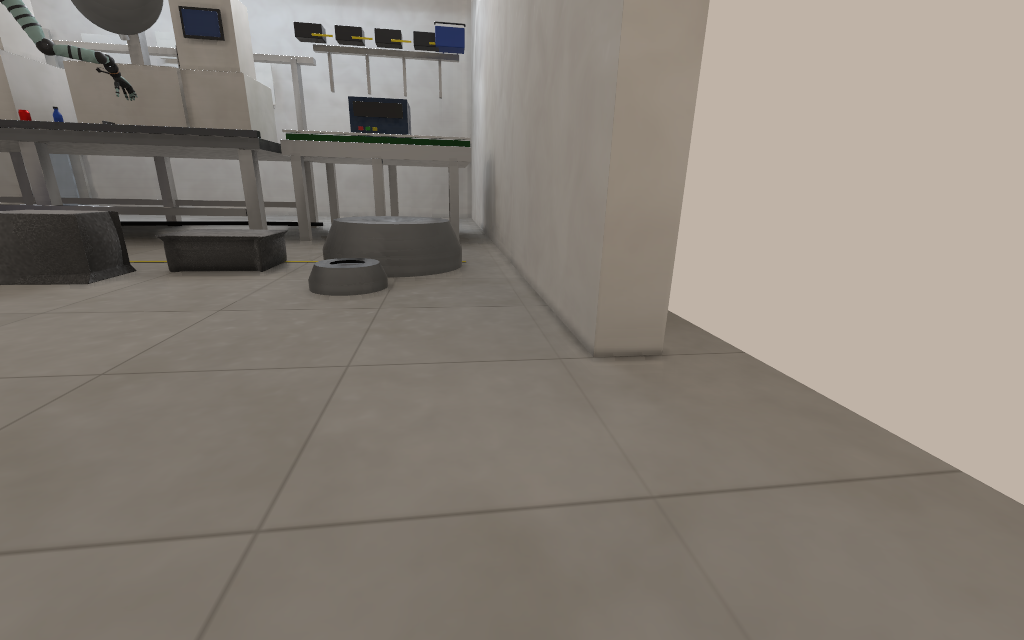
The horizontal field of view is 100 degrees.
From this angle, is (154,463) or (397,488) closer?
(397,488)

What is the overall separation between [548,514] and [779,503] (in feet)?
1.24

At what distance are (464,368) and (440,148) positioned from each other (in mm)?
3006

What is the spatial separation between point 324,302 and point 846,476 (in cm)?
177.3

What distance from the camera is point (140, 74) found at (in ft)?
11.22

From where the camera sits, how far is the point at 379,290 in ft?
6.65

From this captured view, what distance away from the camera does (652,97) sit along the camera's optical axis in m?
1.09

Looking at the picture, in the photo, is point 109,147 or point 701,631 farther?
point 109,147

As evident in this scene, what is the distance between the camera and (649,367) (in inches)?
47.96

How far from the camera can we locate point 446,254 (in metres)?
2.49

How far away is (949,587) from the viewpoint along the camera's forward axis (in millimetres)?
549

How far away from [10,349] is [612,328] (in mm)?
1741

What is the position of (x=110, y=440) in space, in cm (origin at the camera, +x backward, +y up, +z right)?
(-81.4, -22.9, -76.4)

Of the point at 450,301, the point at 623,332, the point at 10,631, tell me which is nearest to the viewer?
the point at 10,631

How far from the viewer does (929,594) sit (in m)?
0.54

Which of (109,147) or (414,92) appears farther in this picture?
(414,92)

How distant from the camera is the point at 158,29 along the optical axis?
5.85 metres

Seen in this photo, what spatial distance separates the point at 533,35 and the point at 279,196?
5.97 meters

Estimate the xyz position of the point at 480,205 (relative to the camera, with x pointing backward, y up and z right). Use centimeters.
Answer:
(-532.4, 142.5, -39.2)

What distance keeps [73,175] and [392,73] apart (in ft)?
15.57

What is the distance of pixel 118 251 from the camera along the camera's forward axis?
7.290ft

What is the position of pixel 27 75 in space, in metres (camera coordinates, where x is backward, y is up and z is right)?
(-3.469, 1.982, -3.929)

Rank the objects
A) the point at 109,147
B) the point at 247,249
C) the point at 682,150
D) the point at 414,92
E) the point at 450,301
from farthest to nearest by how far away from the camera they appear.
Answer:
1. the point at 414,92
2. the point at 109,147
3. the point at 247,249
4. the point at 450,301
5. the point at 682,150
